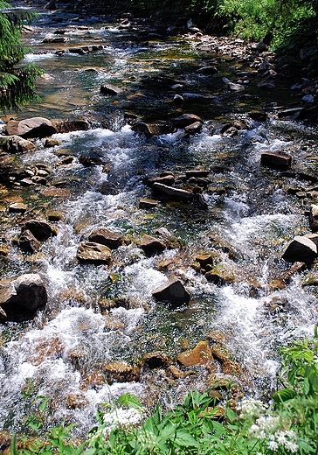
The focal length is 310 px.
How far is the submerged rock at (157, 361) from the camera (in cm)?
338.1
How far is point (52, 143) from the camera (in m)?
7.863
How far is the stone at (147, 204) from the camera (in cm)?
594.9
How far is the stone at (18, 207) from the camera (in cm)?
560.2
